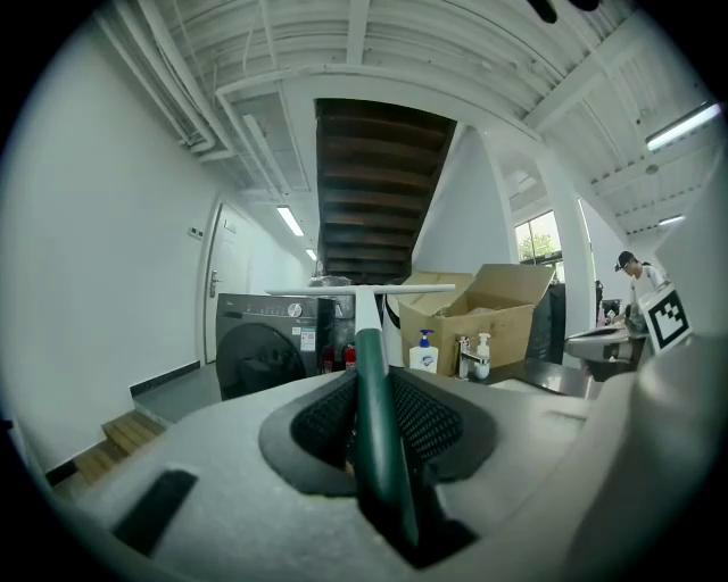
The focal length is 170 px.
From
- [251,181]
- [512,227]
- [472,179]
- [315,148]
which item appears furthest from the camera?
[251,181]

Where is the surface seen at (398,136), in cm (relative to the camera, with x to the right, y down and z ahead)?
(27.8, -142.7, 129.0)

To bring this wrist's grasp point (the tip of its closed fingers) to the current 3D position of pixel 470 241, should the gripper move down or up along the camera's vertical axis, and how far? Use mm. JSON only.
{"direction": "up", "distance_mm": 458}

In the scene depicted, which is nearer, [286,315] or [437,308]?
[437,308]

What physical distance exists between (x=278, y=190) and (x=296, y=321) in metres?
2.108

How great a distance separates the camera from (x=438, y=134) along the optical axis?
3.942 ft

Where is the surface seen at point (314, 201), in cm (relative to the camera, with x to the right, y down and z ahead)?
(-87.2, -139.4, 251.2)

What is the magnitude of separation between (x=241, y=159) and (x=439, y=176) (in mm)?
2117

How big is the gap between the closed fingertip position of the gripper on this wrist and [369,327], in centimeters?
2.9

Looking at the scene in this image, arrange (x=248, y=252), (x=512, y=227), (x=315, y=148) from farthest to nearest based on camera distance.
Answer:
1. (x=248, y=252)
2. (x=315, y=148)
3. (x=512, y=227)

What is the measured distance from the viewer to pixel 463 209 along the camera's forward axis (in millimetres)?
1392

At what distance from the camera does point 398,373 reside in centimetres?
9.5

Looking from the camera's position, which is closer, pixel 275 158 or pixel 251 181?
pixel 275 158

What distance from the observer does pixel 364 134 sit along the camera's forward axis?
1.279 m

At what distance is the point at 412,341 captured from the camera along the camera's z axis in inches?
32.21

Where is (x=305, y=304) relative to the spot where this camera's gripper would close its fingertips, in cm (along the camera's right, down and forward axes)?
(-29.9, 1.8, 64.6)

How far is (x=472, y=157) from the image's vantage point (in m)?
1.162

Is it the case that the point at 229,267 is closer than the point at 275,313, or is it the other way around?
the point at 275,313

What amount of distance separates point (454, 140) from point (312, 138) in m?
1.445

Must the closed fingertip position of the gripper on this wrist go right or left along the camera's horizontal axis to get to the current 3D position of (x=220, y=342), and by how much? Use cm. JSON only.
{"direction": "left", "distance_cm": 74.5}

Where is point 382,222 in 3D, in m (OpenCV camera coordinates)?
(0.166, -0.802, 1.988)

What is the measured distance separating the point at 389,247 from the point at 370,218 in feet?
1.848

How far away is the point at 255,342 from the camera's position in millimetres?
680

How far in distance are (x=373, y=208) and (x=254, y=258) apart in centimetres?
212.5

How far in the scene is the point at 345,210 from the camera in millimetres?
1912

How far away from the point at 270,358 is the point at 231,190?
2.378m

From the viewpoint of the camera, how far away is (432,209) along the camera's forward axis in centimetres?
198.2
